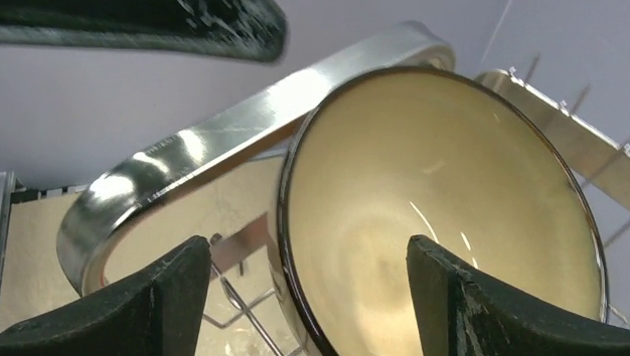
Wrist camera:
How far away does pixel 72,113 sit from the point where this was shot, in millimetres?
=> 578 millimetres
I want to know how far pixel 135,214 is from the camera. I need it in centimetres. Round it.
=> 13 centimetres
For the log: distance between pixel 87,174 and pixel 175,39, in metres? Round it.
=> 0.65 metres
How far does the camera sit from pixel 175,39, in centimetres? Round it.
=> 11 centimetres
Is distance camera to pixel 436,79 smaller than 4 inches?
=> Nope
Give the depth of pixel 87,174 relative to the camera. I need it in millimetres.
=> 669 millimetres
